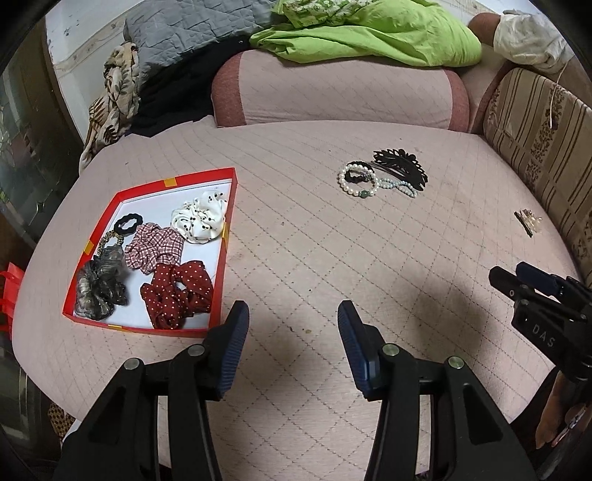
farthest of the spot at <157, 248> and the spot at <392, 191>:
the spot at <392, 191>
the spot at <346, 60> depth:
44.5 cm
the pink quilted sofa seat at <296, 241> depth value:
29.3 cm
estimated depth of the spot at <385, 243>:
28.4 cm
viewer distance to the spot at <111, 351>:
19.4 cm
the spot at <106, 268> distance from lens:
20.5 cm
